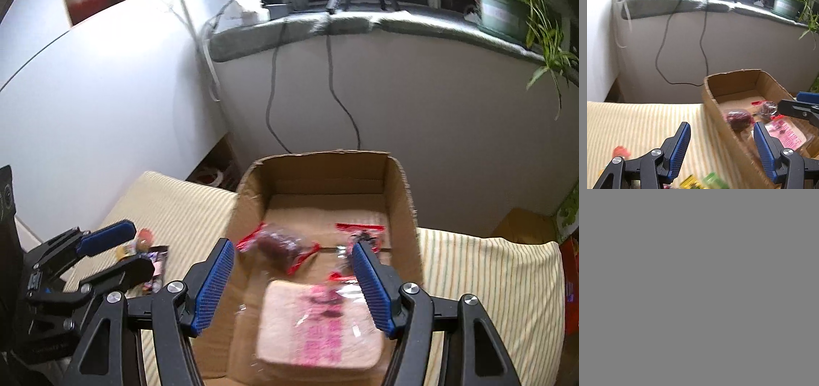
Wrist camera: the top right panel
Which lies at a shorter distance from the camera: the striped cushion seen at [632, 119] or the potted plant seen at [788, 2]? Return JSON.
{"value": "striped cushion"}
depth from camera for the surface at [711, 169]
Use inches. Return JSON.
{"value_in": 8.3}
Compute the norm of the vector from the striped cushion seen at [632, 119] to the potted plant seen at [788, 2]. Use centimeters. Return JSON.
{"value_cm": 72.8}
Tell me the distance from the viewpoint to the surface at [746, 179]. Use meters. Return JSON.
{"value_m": 0.195}
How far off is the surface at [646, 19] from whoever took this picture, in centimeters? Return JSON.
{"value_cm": 43.4}
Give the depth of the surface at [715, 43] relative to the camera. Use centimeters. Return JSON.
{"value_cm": 52.9}
